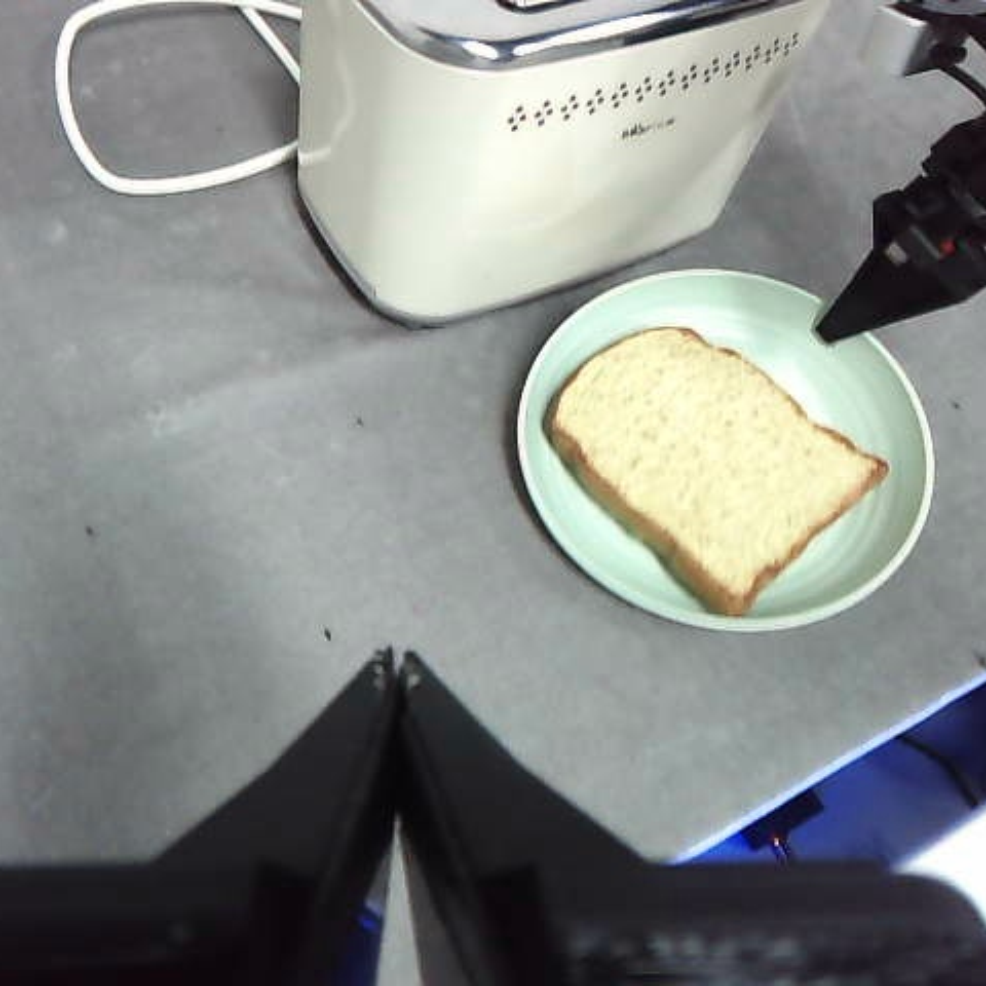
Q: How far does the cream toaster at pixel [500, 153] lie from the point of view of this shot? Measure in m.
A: 0.414 meters
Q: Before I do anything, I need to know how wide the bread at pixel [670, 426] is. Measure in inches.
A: 5.6 inches
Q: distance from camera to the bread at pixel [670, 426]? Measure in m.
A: 0.486 meters
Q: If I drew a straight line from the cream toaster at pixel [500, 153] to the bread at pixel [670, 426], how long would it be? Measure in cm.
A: 16.7 centimeters
